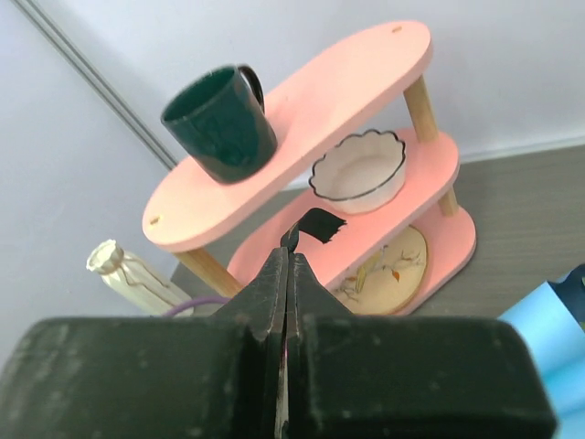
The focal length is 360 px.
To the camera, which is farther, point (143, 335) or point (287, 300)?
point (287, 300)

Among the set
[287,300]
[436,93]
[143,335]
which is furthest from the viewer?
[436,93]

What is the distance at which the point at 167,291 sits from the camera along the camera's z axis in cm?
75.4

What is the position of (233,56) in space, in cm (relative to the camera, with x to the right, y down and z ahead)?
(-12.4, -33.4, 73.0)

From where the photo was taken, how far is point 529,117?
651 millimetres

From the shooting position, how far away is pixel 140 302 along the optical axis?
72.2 centimetres

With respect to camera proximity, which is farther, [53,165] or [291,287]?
[53,165]

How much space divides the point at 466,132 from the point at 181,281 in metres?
0.735

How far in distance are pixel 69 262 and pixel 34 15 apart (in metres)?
0.538

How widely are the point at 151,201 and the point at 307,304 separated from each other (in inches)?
15.30

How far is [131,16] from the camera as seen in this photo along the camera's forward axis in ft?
2.374

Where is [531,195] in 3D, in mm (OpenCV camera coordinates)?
(404, -41, 603)

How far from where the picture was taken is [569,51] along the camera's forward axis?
55.4 centimetres

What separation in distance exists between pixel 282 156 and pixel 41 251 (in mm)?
668

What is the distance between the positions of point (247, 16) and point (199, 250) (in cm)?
47.1

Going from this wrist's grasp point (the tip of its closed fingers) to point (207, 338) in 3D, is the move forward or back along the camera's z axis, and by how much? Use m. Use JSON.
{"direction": "back", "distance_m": 0.116}

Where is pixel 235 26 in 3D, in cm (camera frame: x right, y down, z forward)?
(-11.2, -36.8, 67.9)

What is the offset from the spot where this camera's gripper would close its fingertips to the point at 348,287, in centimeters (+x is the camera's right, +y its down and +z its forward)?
(9.6, 9.8, 45.7)

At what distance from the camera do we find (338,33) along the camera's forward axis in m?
0.635

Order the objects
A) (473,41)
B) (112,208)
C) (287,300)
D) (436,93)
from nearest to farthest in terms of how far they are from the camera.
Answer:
(287,300) < (473,41) < (436,93) < (112,208)

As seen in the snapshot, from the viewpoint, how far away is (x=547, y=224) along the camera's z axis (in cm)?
55.6

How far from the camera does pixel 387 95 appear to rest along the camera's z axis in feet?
1.154

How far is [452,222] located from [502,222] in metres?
0.080

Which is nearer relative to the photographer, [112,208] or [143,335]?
[143,335]

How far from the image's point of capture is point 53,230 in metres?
0.772

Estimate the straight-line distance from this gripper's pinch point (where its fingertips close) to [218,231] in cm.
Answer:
20.0

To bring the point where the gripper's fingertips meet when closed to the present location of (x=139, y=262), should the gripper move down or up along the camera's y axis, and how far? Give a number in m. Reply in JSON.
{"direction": "down", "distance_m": 0.067}
